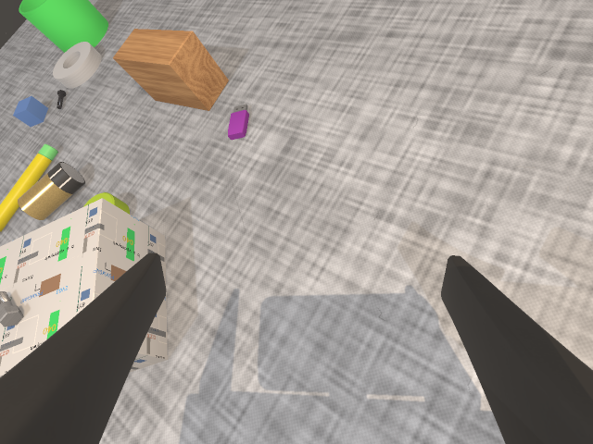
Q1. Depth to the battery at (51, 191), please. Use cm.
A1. 42.0

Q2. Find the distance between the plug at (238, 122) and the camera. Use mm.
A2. 376

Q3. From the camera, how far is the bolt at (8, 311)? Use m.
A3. 0.266

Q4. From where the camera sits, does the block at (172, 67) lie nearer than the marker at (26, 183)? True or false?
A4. True

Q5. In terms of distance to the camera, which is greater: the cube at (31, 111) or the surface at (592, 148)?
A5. cube at (31, 111)

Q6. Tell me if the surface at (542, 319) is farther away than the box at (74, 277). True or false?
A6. False

